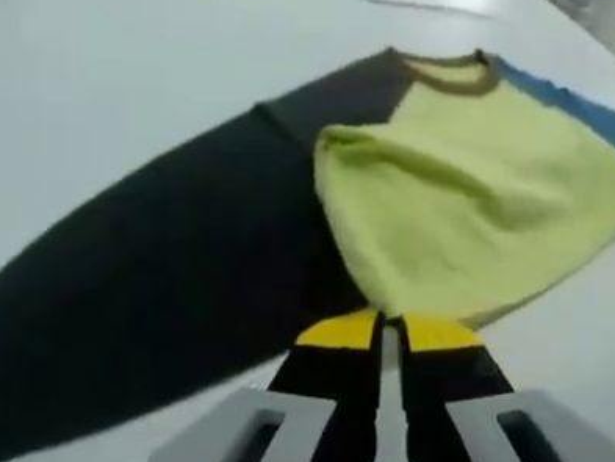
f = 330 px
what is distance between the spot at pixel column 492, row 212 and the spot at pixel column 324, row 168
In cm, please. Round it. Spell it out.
ten centimetres
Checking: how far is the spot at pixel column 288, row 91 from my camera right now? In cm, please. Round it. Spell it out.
twenty-three centimetres
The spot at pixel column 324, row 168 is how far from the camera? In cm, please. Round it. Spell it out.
eighteen centimetres
